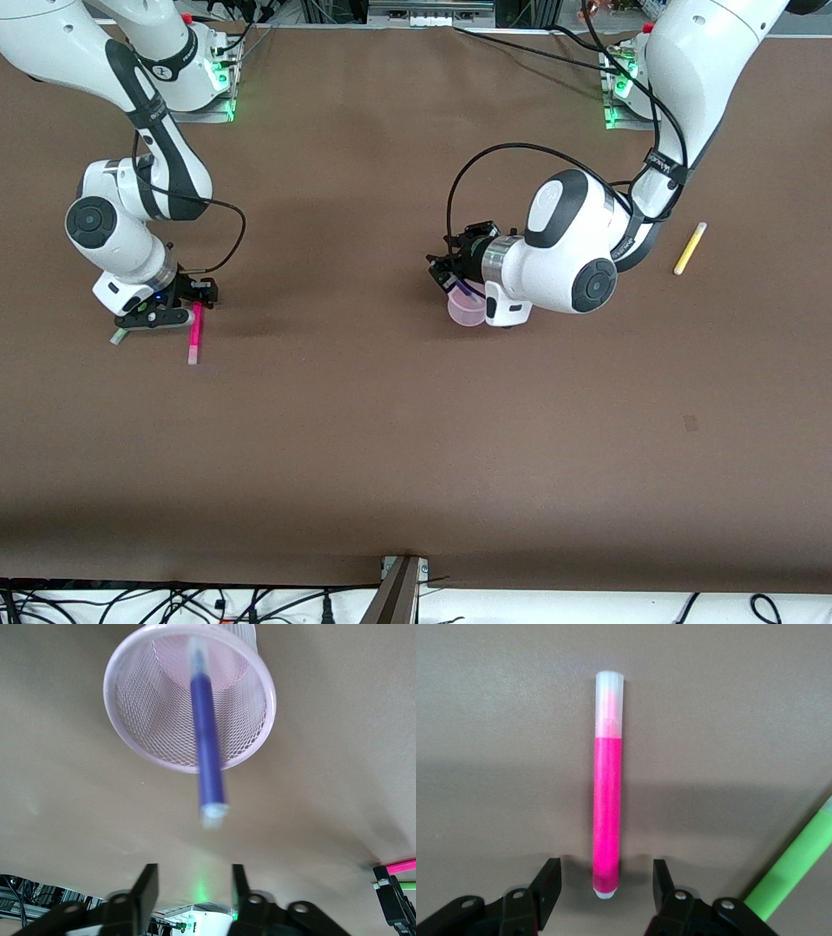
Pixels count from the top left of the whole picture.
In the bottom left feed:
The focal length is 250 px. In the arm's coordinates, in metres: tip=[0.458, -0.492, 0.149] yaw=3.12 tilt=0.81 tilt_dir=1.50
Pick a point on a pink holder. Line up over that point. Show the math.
Pink holder: pixel (163, 734)
Where the gripper would land: (205, 729)
Gap right in the picture ≈ -0.024 m
Gap up in the picture ≈ 0.053 m
Picture right, in the arm's axes = (cos(yaw), sin(yaw)) = (cos(3.12), sin(3.12)) = (-1.000, 0.022)
Picture up, in the arm's axes = (-sin(yaw), cos(yaw)) = (-0.022, -1.000)
Move = gap right × picture right + gap up × picture up = -0.024 × (-1.000, 0.022) + 0.053 × (-0.022, -1.000) = (0.023, -0.054) m
New position = tip + move = (0.458, -0.492) + (0.023, -0.054) = (0.481, -0.546) m
Distance to move = √(0.023² + (-0.054)²) = 0.059 m
Lined up to begin with (within 0.02 m)? 0.059 ≥ 0.02, so no
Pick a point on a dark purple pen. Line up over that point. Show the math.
Dark purple pen: pixel (208, 748)
Where the gripper would land: (205, 729)
Gap right in the picture ≈ 0.009 m
Gap up in the picture ≈ 0.068 m (as if seen from straight overhead; perspective puts the point's pixel below the landing spot)
Picture right, in the arm's axes = (cos(yaw), sin(yaw)) = (cos(3.12), sin(3.12)) = (-1.000, 0.022)
Picture up, in the arm's axes = (-sin(yaw), cos(yaw)) = (-0.022, -1.000)
Move = gap right × picture right + gap up × picture up = 0.009 × (-1.000, 0.022) + 0.068 × (-0.022, -1.000) = (-0.010, -0.068) m
New position = tip + move = (0.458, -0.492) + (-0.010, -0.068) = (0.448, -0.560) m
Distance to move = √((-0.010)² + (-0.068)²) = 0.069 m
Lined up to begin with (within 0.02 m)? 0.069 ≥ 0.02, so no
